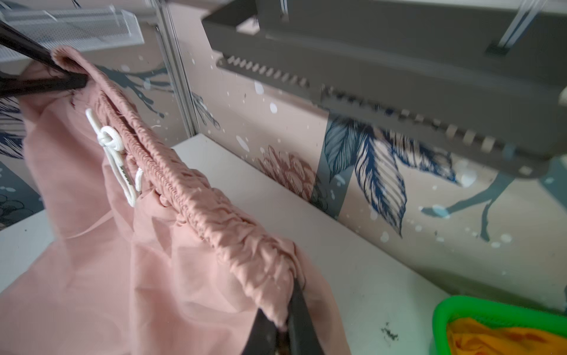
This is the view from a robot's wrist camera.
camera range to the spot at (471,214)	33.2 cm
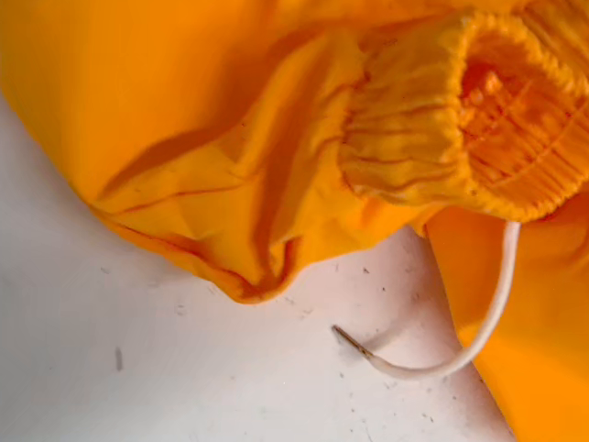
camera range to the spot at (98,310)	23.2 cm
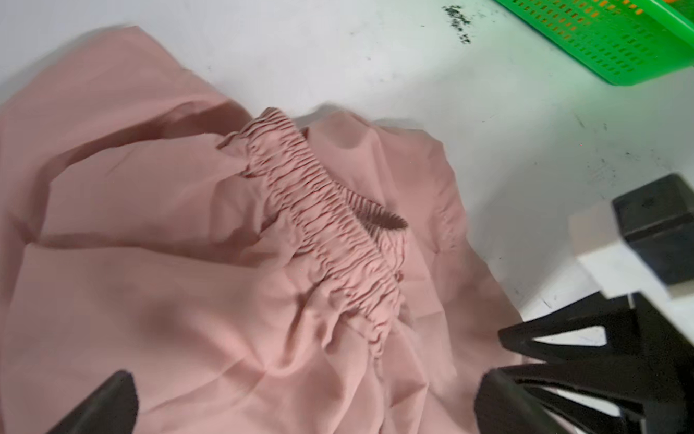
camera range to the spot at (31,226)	19.0 cm
